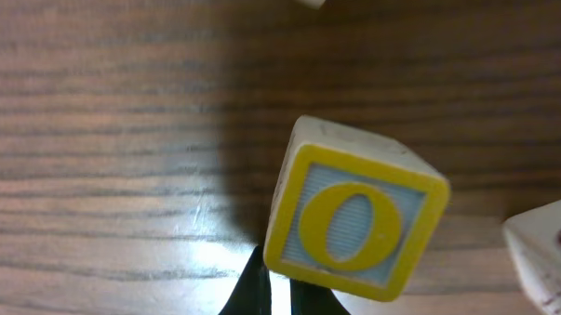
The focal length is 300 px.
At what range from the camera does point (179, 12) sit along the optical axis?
7.8 centimetres

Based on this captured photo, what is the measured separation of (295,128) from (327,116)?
0.012 metres

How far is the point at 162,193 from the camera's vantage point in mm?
94

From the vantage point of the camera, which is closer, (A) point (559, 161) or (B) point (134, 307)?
(A) point (559, 161)

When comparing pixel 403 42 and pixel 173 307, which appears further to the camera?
pixel 173 307

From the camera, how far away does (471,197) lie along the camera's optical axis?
89 mm

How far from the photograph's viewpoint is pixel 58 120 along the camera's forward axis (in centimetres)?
8.8

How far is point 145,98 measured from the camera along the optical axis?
0.085 m

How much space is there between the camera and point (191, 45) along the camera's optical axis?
8.0 cm

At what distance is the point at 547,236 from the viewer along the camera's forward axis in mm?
78

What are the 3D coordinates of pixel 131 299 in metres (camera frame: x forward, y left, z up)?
(0.107, 0.054, -0.052)

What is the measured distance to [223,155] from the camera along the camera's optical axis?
0.089 m

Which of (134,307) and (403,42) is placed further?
(134,307)

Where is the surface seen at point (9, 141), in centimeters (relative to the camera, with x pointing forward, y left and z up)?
(9.1, 8.5, 0.5)

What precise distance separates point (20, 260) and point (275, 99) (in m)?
0.108

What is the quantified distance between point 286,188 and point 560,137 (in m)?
0.079

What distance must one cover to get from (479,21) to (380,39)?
2.4 centimetres

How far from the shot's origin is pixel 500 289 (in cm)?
9.7

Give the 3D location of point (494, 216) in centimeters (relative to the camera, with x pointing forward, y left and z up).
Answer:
(9.0, -6.3, -1.8)
